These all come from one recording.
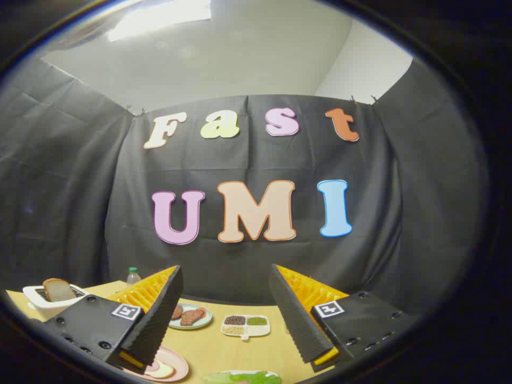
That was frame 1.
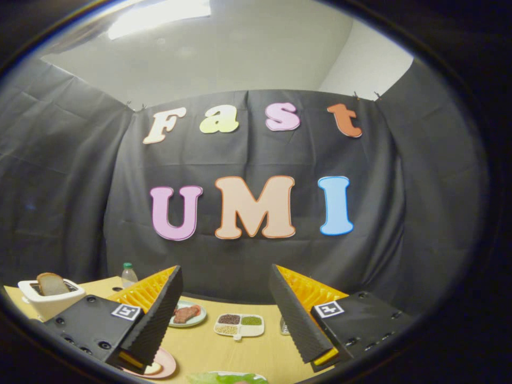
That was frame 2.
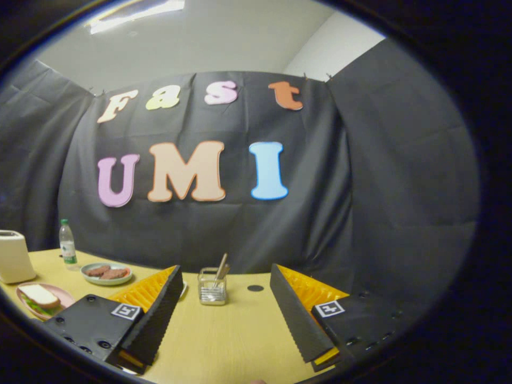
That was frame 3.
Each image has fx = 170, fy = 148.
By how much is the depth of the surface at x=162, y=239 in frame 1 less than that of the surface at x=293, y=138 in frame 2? 120 mm
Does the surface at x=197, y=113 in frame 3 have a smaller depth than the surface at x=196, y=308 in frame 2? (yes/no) no
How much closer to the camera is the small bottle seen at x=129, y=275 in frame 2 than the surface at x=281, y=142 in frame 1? 499 mm
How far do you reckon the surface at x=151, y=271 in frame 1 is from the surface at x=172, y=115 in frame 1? 1142 mm
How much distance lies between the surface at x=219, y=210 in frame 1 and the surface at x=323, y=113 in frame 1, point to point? 936 mm
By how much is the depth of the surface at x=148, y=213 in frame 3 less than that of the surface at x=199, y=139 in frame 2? 203 mm
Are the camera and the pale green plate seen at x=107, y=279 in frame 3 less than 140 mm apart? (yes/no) no
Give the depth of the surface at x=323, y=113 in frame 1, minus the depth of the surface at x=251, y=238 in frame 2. 232 mm
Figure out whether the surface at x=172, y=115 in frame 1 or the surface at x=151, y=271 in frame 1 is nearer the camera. the surface at x=151, y=271 in frame 1
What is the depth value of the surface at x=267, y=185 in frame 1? 831 mm
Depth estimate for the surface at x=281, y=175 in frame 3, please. 808 mm
